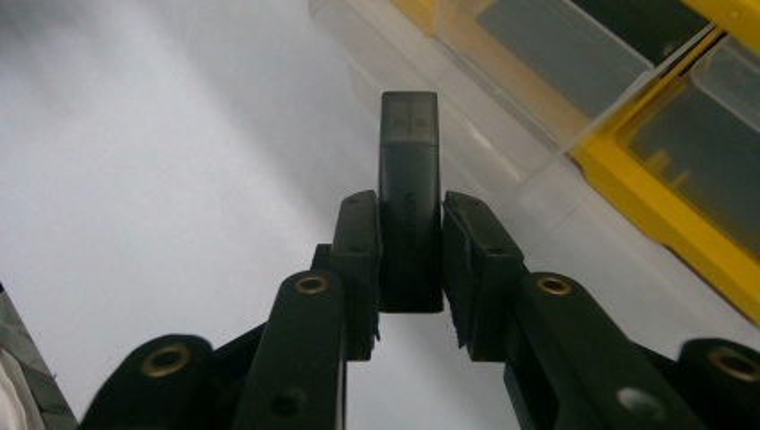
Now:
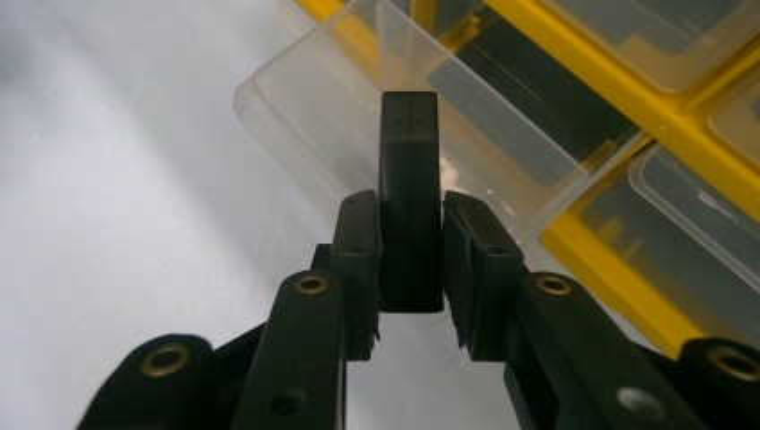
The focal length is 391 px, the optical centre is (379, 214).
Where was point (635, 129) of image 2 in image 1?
[701, 27]
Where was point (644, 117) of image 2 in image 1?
[712, 5]
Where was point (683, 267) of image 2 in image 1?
[737, 184]
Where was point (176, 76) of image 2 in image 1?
[228, 18]
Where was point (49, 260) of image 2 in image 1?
[108, 183]
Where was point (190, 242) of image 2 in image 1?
[242, 170]
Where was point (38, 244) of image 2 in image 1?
[97, 169]
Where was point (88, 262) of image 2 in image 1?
[144, 186]
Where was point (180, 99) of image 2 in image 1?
[231, 40]
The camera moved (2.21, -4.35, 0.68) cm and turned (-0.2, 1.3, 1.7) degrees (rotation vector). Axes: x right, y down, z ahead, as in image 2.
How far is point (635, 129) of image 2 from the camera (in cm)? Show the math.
Match in image 1: (701, 27)
Lens distortion: small
Without the rotation = (701, 27) rotated by (0.2, -1.3, -1.7) degrees = (681, 20)
Shift in y = 20 - 129 = -109 px
Pixels from centre = 20 - 214 = -194 px
Depth = (focal length * move down - pixels from centre * move ahead) / shift = (391 * (-4.35) - (-194) * 0.68) / (-109) = (-1700.85 - (-131.92)) / (-109) = -1568.93 / (-109) = 14.4 cm
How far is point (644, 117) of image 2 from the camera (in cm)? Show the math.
Match in image 1: (712, 5)
Lens distortion: small
Without the rotation = (712, 5) rotated by (0.2, -1.3, -1.7) degrees = (691, -2)
Shift in y = -2 - 117 = -119 px
Pixels from centre = -2 - 214 = -216 px
Depth = (focal length * move down - pixels from centre * move ahead) / shift = (391 * (-4.35) - (-216) * 0.68) / (-119) = (-1700.85 - (-146.88)) / (-119) = -1553.97 / (-119) = 13.1 cm
